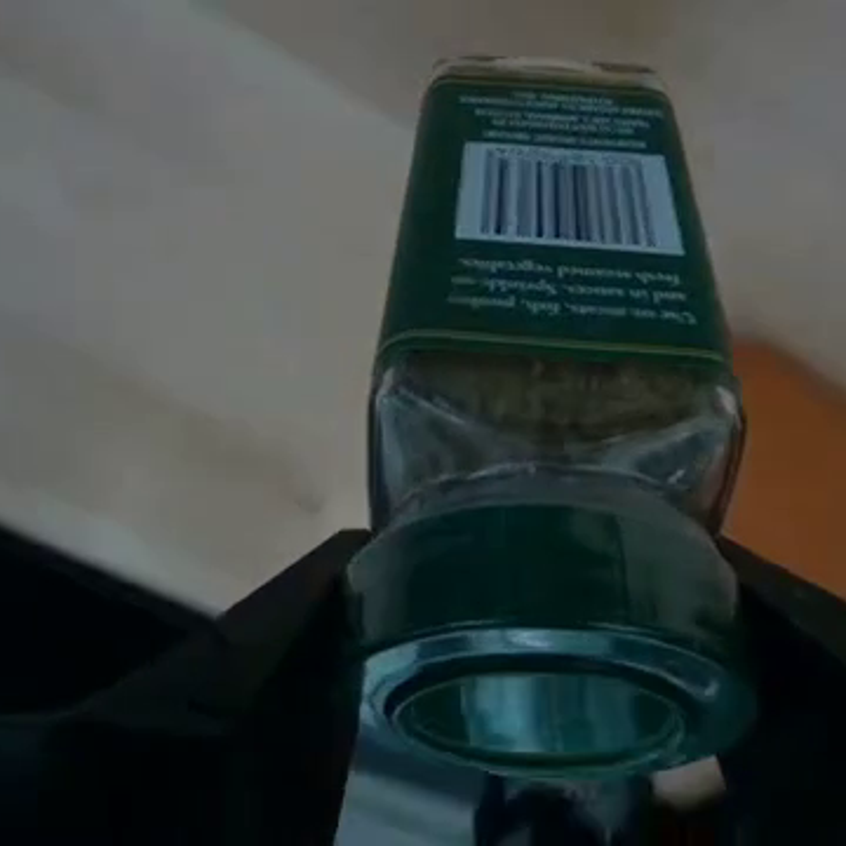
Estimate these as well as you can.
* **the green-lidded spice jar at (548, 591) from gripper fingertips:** 43mm
